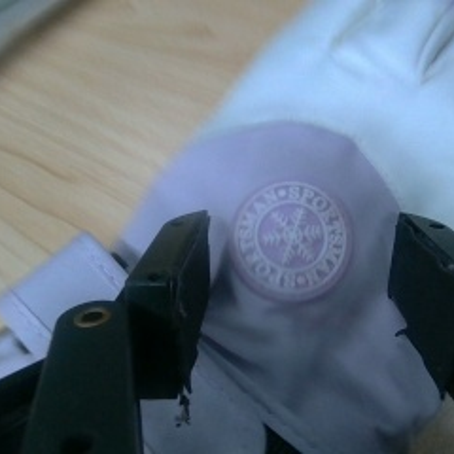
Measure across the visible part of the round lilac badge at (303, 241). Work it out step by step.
Real size ≈ 2.8 cm
Edge pixels: (233, 241), (350, 241)
Size in the image = 350 - 233 = 117 px
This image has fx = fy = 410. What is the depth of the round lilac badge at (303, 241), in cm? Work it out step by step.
Distance = focal length · real size / size in the image = 410 · 2.8 / 117 = 9.8 cm
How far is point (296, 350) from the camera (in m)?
0.094
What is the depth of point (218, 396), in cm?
8.6
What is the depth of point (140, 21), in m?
0.205
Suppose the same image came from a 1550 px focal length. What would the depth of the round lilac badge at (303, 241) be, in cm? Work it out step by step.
Distance = focal length · real size / size in the image = 1550 · 2.8 / 117 = 37.1 cm
